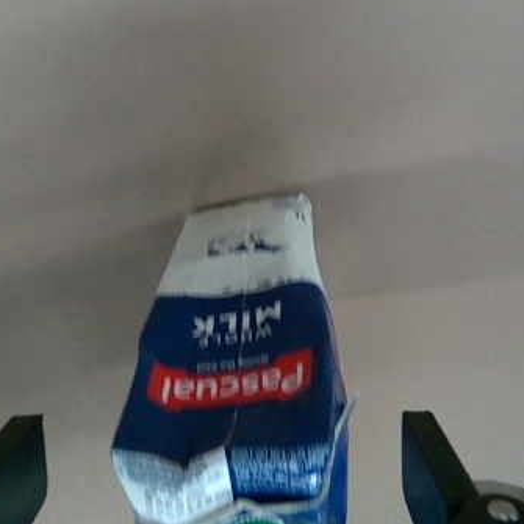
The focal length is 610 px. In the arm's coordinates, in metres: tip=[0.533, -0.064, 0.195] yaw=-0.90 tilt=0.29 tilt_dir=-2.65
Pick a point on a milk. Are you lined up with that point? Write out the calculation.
Milk: at (236, 371)
Spot straight below the gripper: (258, 169)
Error right in the image ~ 0.001 m
Error up in the image ~ -0.013 m
Image right, in the arm's axes = (cos(yaw), sin(yaw)) = (cos(-0.90), sin(-0.90)) = (0.622, -0.783)
Image up, in the arm's axes = (-sin(yaw), cos(yaw)) = (0.783, 0.622)
Move = error right * image right + error up * image up = 0.001 * (0.622, -0.783) + (-0.013) * (0.783, 0.622) = (-0.010, -0.009) m
Goal = tip + move = (0.533, -0.064) + (-0.010, -0.009) = (0.523, -0.073) m
Distance to move = sqrt((-0.010)**2 + (-0.009)**2) = 0.013 m
Lined up (within 0.02 m)? 0.013 < 0.02, so yes
